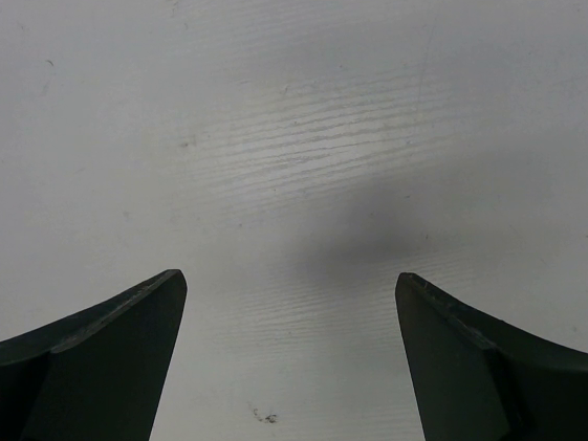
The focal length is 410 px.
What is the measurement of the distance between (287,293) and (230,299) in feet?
0.12

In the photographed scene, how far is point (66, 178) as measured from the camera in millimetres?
271

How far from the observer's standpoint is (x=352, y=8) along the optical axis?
9.13 inches

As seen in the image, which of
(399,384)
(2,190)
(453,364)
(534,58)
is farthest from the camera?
(2,190)

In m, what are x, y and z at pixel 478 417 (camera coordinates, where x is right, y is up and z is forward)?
(0.037, -0.039, 0.079)

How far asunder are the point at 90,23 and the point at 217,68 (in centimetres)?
8.6

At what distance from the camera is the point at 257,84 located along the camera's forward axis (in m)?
0.24

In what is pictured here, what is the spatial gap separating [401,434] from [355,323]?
8.0 centimetres

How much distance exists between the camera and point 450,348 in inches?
3.72

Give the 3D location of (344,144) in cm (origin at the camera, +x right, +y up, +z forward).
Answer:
(3.0, 4.5, 24.1)

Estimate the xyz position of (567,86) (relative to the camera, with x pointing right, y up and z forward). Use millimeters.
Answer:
(149, 73, 218)

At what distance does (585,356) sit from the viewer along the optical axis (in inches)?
2.87

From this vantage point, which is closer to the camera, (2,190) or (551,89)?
(551,89)

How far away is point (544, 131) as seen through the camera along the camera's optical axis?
223 millimetres

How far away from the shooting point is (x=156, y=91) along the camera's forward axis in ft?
0.84

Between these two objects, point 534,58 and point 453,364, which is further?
point 534,58

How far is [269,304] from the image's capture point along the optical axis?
259mm

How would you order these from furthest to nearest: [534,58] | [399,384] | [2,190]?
[2,190] → [399,384] → [534,58]

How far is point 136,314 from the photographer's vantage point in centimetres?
11.0

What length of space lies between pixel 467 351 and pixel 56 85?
28.4 centimetres

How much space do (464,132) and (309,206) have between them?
0.322ft

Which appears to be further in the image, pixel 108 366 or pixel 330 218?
pixel 330 218

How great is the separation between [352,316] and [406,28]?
170 mm
